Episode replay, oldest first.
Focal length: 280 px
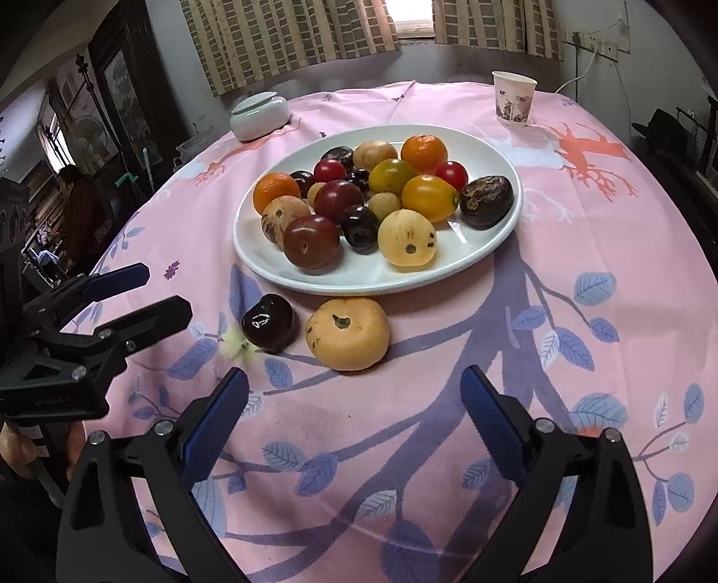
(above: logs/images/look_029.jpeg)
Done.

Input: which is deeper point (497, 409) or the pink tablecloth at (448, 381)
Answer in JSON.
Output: {"result": "pink tablecloth at (448, 381)"}
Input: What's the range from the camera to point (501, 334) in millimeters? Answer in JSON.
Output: {"result_mm": 148}
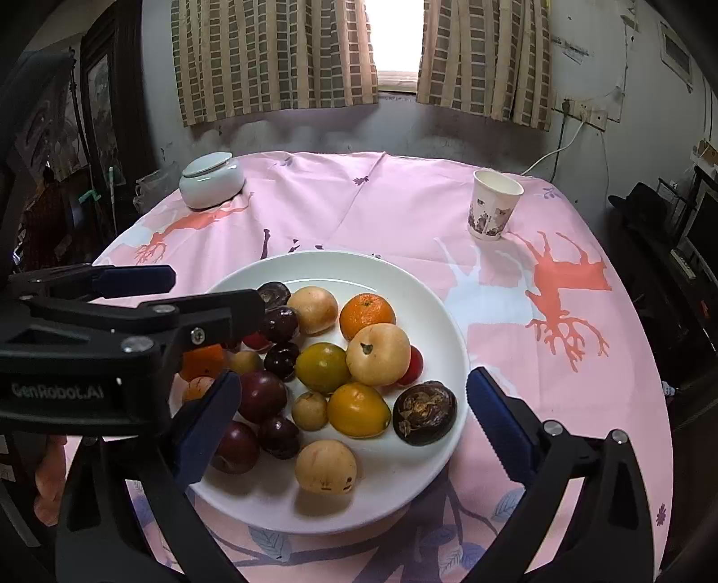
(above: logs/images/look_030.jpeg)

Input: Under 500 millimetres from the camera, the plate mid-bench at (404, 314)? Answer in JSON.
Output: {"result": true}
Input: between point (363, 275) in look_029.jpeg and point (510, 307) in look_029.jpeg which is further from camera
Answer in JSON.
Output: {"result": "point (363, 275) in look_029.jpeg"}
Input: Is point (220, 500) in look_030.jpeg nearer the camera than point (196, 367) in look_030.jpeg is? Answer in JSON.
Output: {"result": true}
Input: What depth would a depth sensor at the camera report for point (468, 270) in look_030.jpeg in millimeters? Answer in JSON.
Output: {"result_mm": 305}
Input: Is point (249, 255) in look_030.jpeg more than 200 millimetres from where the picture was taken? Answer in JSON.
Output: {"result": true}
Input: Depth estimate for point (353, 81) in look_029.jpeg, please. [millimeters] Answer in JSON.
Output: {"result_mm": 921}
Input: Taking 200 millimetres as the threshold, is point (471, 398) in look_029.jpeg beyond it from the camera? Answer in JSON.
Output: {"result": false}
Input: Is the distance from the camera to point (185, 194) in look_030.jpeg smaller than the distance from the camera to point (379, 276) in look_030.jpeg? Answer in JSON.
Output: {"result": false}
